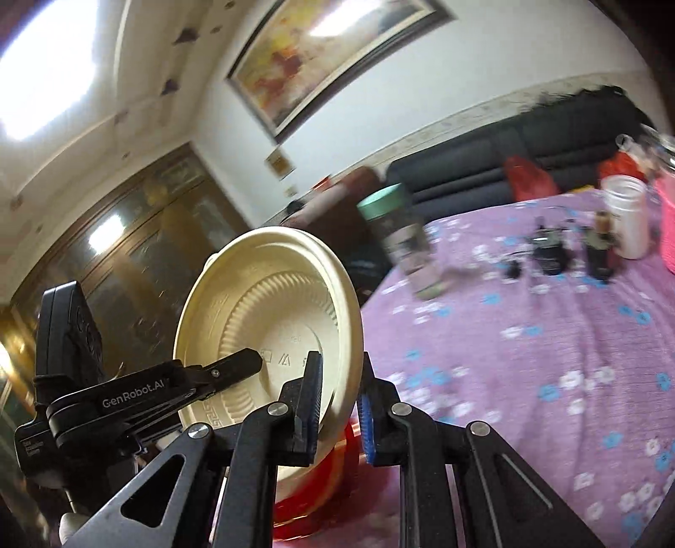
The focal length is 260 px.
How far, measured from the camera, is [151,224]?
2.467 meters

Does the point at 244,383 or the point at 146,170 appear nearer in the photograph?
the point at 244,383

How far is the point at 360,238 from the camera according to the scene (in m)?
1.651

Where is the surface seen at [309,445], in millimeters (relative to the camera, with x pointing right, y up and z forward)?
(-7, -48, 70)

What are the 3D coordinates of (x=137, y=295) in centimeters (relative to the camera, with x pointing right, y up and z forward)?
(-224.0, -5.6, 233.3)

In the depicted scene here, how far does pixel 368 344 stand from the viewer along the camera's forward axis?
17.90 inches

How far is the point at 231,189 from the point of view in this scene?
3081 millimetres

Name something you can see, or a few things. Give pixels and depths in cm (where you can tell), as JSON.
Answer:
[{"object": "pink knitted sleeve", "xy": [668, 227]}, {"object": "mint lid", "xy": [383, 202], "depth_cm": 38.6}, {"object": "white jar", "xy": [628, 219]}, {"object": "red dish", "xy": [320, 484], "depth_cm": 18.9}]

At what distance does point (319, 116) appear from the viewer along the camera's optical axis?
1.725 m

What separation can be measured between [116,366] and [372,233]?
301.4cm

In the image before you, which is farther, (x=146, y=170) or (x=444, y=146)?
(x=146, y=170)

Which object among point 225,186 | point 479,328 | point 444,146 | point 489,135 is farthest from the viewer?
point 225,186

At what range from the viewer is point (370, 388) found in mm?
93

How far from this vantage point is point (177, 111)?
2110 millimetres

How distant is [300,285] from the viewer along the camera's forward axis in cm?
16.6

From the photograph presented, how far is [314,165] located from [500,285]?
7.034ft

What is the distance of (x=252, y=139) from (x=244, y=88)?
595 millimetres

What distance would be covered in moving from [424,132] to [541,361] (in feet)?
5.443
